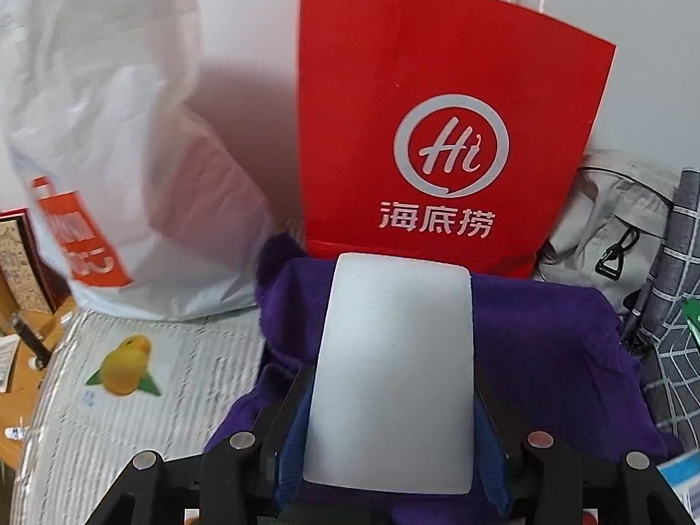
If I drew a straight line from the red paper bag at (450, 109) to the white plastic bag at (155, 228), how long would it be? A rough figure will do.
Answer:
21 cm
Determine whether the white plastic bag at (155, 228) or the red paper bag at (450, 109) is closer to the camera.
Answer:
the white plastic bag
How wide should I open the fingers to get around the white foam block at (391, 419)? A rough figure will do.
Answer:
5 cm
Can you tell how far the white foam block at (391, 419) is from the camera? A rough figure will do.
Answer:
10 cm
